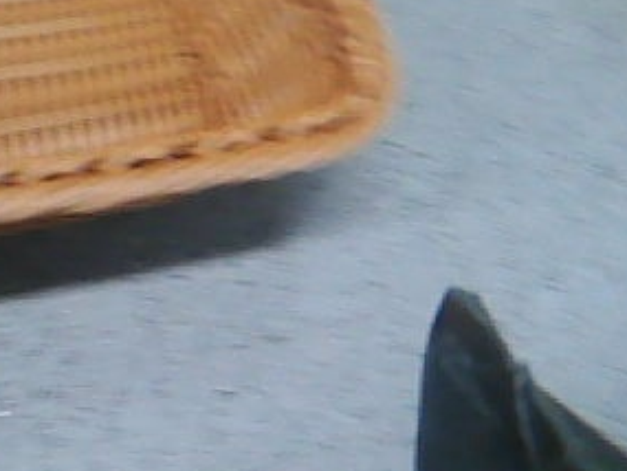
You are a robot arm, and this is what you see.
Which has the larger depth value, point column 236, row 395 or point column 562, row 97?
(A) point column 562, row 97 (B) point column 236, row 395
Answer:
A
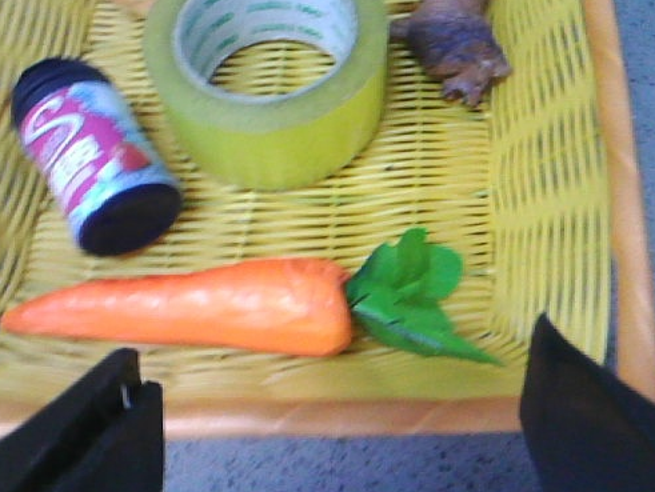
Which has the larger depth value, point column 334, row 322 or point column 344, row 239?
(A) point column 334, row 322 (B) point column 344, row 239
Answer:
B
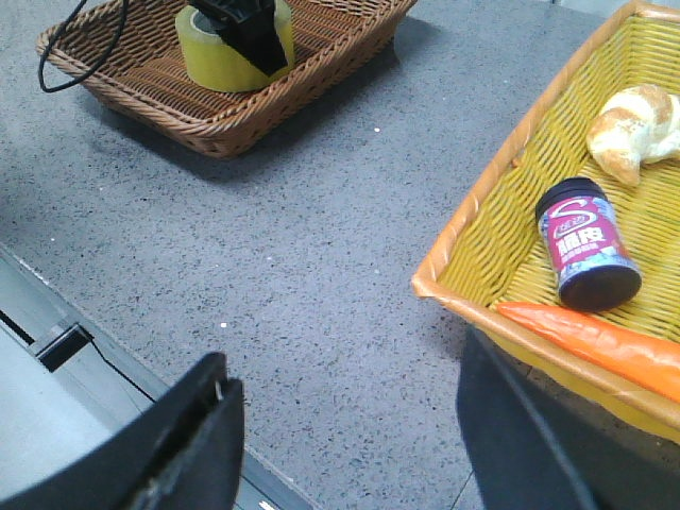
Which has the larger depth value, point column 381, row 98 or point column 269, row 184?
(A) point column 269, row 184 (B) point column 381, row 98
Answer:
B
